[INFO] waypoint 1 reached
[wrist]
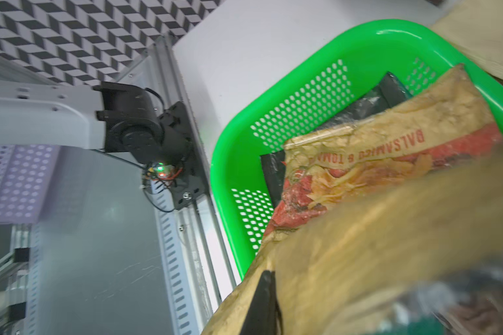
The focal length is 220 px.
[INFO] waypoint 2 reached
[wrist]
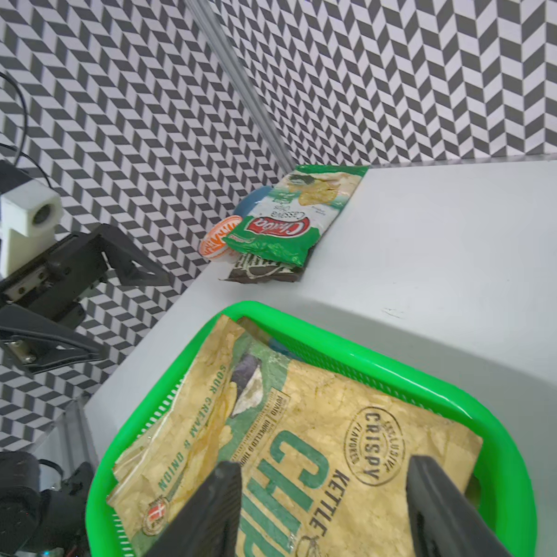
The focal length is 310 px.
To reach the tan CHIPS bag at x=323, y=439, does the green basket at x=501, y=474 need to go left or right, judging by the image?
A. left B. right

A. left

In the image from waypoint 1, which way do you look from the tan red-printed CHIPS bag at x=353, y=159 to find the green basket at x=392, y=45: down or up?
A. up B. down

A. up

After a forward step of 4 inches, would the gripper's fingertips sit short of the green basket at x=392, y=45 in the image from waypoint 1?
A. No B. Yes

B. Yes

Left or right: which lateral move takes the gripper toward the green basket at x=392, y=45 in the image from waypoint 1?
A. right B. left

A. right

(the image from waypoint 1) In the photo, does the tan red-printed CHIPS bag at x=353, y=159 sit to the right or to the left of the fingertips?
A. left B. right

B. right

